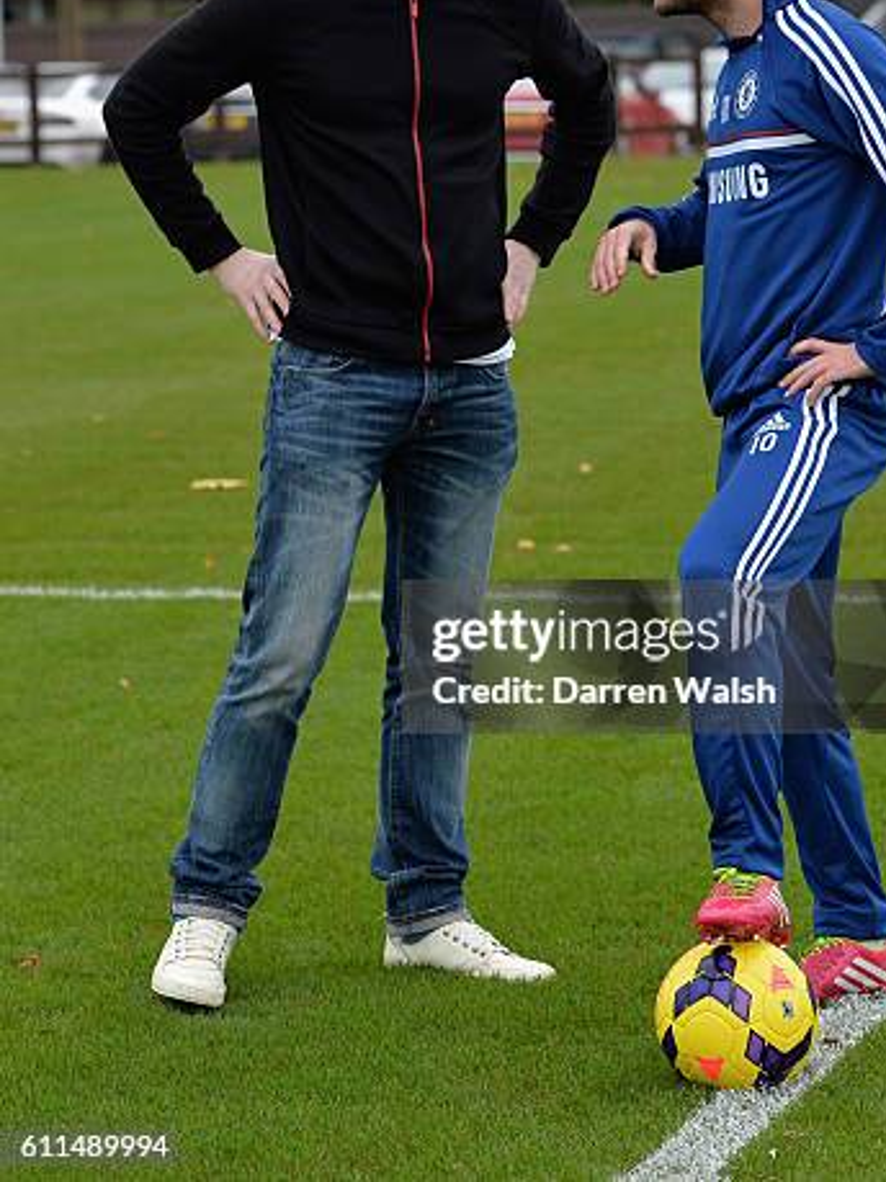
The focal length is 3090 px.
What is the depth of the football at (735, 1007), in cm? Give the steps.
Edge pixels: (653, 1015), (818, 1015)
True size ≈ 28.1 cm
Apparent size = 818 − 653 = 165 px
Distance from the camera = focal length × true size ÷ apparent size = 3090 × 28.1 ÷ 165 = 526.2 cm
